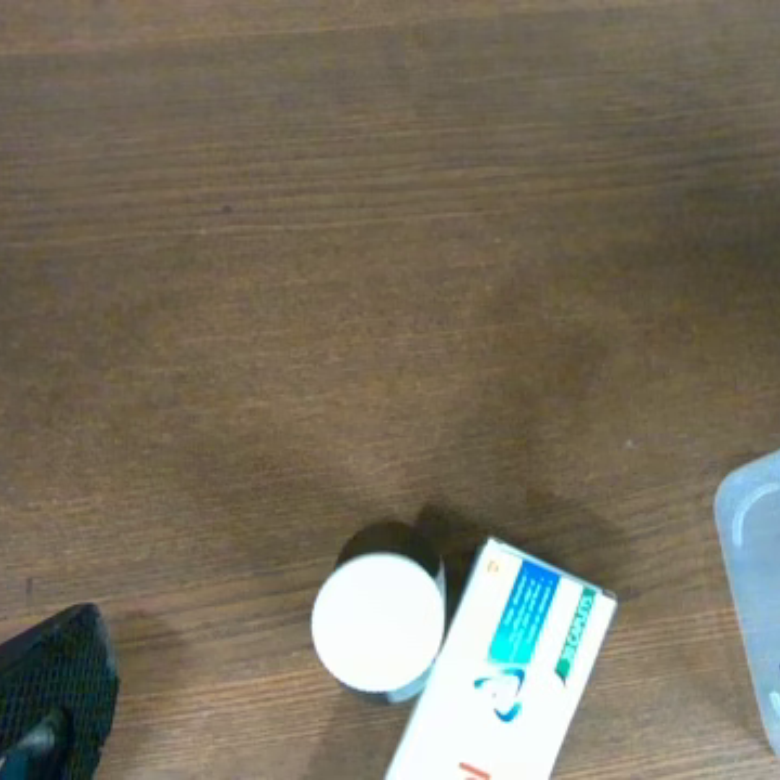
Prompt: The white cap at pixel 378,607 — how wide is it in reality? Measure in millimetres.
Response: Just about 29 millimetres.

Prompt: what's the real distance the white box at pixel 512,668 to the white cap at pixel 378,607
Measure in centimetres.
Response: It comes to 9.3 centimetres.

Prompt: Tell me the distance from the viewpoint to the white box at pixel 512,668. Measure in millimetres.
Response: Somewhere near 232 millimetres.

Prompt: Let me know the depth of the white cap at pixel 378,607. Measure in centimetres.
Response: 15.8 centimetres.

